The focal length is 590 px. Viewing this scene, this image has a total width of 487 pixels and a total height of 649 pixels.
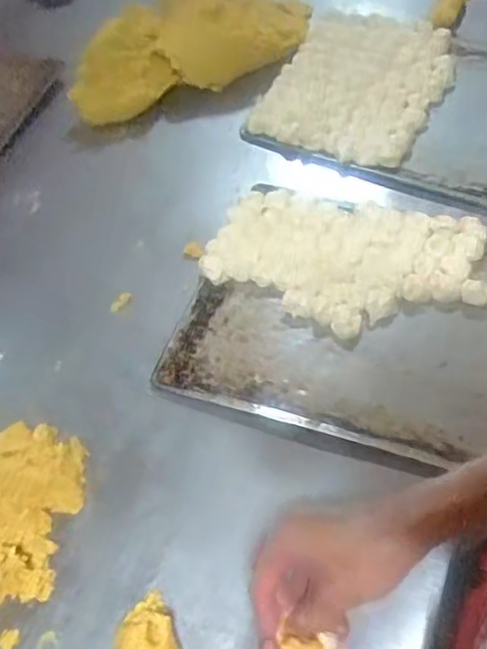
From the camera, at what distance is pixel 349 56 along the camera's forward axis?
2.992 ft

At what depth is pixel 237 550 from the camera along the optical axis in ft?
1.819

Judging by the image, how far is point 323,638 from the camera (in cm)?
38.9

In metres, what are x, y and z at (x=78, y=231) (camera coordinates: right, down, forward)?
(-0.225, -0.127, 0.827)

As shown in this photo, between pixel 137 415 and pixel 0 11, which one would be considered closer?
pixel 137 415

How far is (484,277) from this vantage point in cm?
67.3

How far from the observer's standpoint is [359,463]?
0.576 metres

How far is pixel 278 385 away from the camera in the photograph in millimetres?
634

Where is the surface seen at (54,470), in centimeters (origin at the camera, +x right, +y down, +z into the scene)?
(-18.3, 14.1, 58.6)

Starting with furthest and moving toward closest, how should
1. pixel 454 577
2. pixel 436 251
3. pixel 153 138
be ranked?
1. pixel 153 138
2. pixel 436 251
3. pixel 454 577

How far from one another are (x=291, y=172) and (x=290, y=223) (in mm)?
107

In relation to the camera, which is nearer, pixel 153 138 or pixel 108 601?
pixel 108 601

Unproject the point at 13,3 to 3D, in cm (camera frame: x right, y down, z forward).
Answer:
(-43.0, -60.2, 115.3)

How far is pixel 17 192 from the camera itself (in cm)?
87.5

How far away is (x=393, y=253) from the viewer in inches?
27.63

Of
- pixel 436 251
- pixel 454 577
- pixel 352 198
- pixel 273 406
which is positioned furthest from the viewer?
pixel 352 198

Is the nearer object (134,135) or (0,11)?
(134,135)

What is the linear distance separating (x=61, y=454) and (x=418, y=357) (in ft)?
1.274

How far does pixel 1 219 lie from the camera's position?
0.850 meters

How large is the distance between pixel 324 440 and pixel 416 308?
0.645ft

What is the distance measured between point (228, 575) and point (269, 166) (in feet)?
1.767

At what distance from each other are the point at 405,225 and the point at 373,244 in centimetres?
4.8

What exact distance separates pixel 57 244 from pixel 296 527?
0.568m
